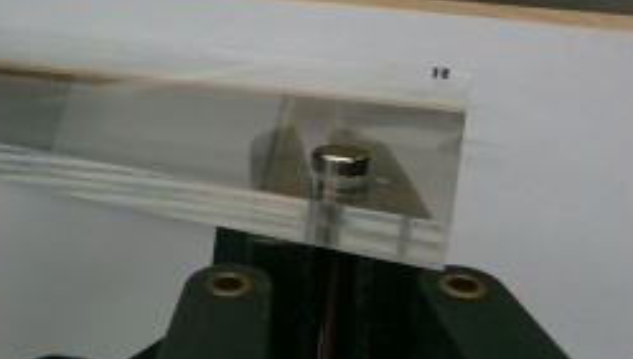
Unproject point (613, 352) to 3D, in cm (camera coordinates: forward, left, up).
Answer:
(21.7, -10.9, -6.4)

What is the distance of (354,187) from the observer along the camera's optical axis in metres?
0.083

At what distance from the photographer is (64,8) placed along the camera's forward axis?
0.453 m

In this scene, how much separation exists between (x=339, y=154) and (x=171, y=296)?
0.180 meters

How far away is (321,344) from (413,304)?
0.017 meters

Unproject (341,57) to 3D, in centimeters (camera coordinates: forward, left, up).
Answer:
(36.8, -1.6, 8.1)

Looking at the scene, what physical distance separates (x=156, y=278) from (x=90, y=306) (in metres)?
0.031

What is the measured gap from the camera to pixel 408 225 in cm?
7.8

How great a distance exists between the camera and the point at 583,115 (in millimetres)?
313

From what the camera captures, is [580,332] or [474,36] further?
[474,36]

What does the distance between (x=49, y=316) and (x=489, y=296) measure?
21.9cm

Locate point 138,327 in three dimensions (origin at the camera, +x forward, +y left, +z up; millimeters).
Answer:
(231, 76, -63)

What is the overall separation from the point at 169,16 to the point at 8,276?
249mm

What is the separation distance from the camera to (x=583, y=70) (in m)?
0.342

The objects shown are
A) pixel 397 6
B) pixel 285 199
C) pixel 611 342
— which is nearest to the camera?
pixel 285 199

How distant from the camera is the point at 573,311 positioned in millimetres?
229

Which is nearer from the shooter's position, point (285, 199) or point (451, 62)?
point (285, 199)

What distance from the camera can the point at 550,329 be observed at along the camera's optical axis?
0.224 metres

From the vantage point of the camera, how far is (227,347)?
60 millimetres

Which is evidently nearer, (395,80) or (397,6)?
(395,80)

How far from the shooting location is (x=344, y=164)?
83 millimetres

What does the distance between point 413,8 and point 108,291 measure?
296 millimetres

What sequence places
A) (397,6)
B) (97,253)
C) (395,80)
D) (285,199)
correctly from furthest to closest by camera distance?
(397,6) → (395,80) → (97,253) → (285,199)
